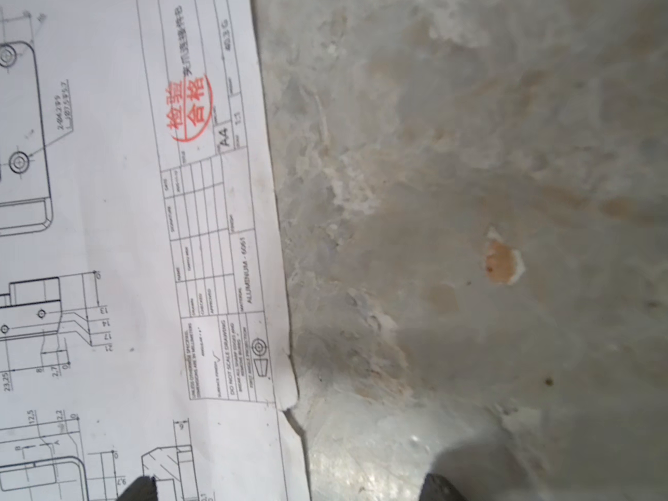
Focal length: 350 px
[INFO] gripper-frame vertical shift to the red stamp at pixel x=189, y=93 (inches; positive means down): -4
[INFO] the red stamp at pixel x=189, y=93 side relative to gripper (left/right): left
[INFO] Hand cam up/down from the tool axis for the white line-drawn sheet at pixel x=41, y=184: up
[INFO] gripper approach distance the red stamp at pixel x=189, y=93 (inches): 3
